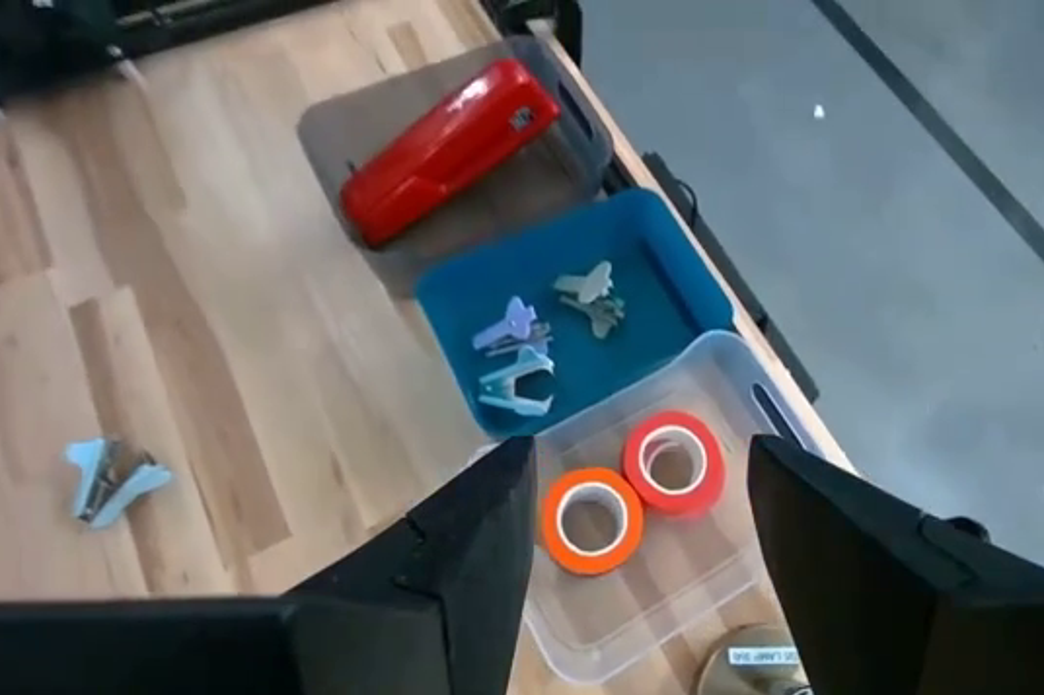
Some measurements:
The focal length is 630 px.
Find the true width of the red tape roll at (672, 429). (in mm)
64mm
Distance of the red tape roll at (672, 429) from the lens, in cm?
40.2cm
